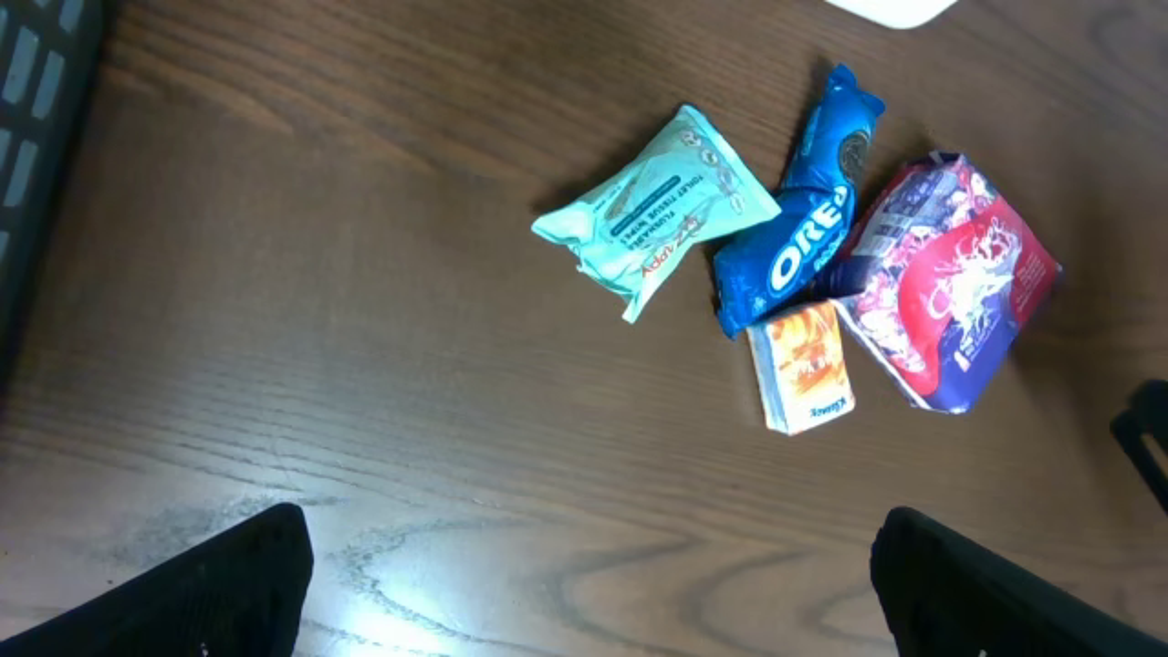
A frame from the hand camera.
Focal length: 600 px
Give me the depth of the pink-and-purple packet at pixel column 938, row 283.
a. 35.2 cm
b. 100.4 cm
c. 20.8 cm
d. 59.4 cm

a.

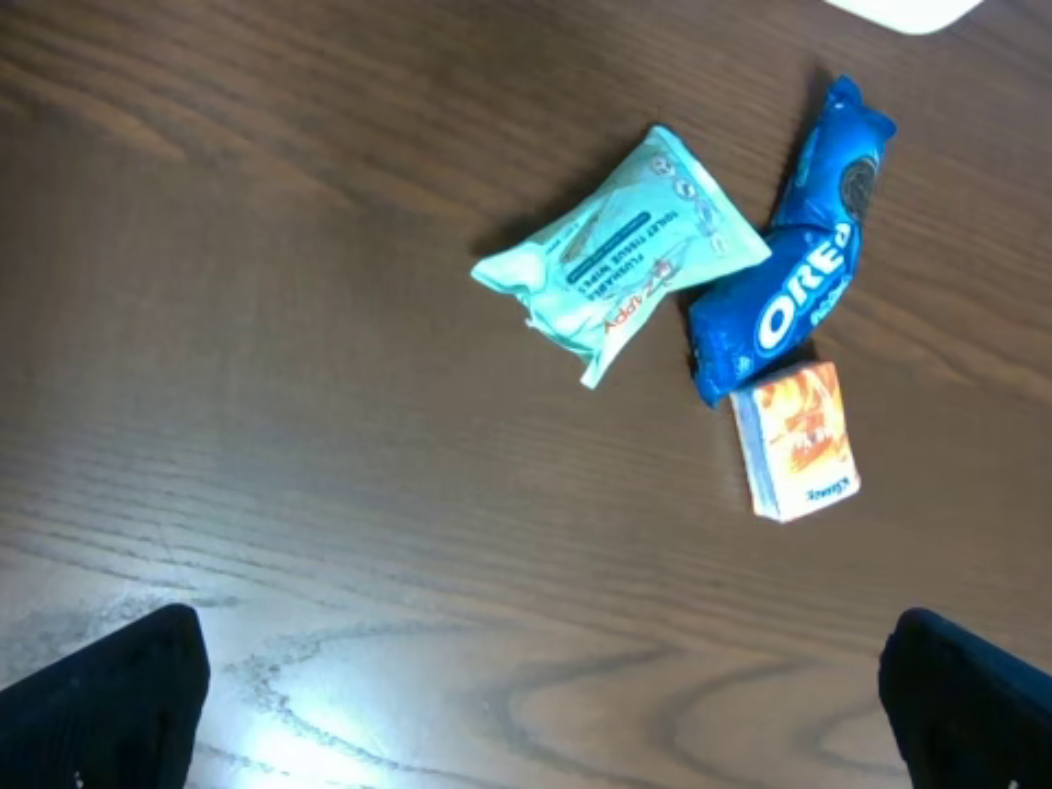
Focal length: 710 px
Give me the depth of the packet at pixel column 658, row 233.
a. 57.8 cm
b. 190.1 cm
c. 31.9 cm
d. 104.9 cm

c.

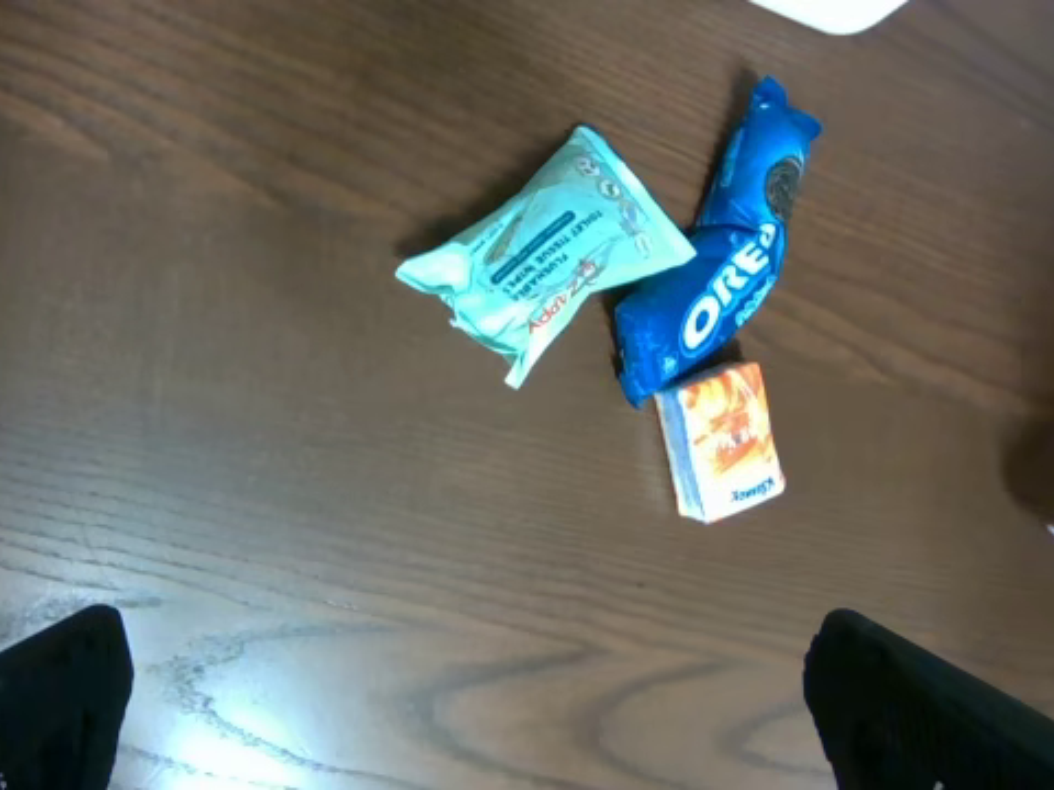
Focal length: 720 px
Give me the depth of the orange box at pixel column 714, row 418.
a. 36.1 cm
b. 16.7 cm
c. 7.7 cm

a.

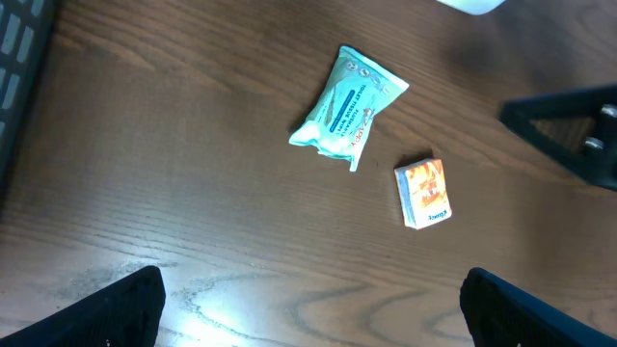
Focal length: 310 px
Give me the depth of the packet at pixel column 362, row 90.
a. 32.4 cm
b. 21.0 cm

a.

